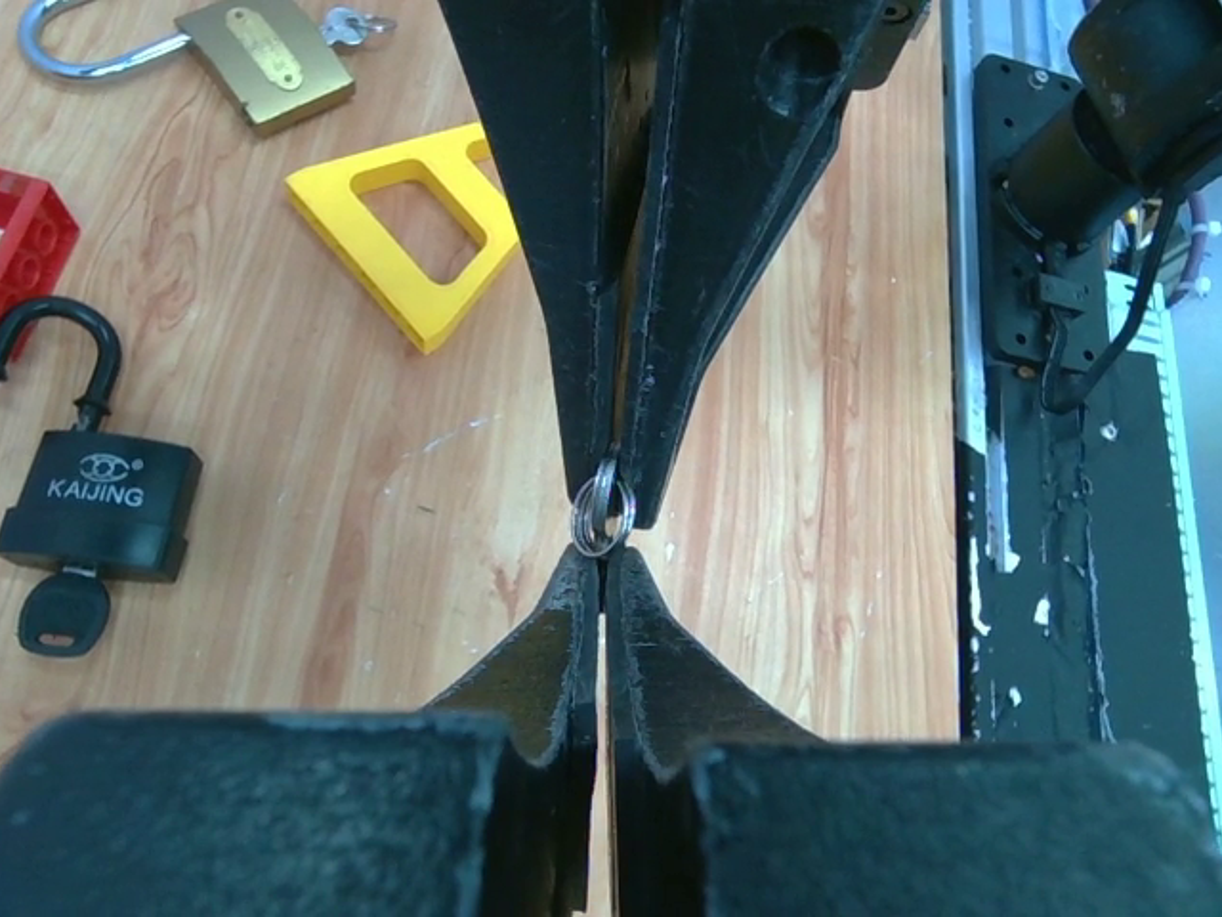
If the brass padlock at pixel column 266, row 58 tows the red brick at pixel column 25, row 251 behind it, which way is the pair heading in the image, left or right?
Right

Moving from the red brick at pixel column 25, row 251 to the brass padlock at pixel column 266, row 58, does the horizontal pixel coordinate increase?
Yes

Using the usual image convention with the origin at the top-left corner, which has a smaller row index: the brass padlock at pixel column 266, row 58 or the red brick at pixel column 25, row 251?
The brass padlock

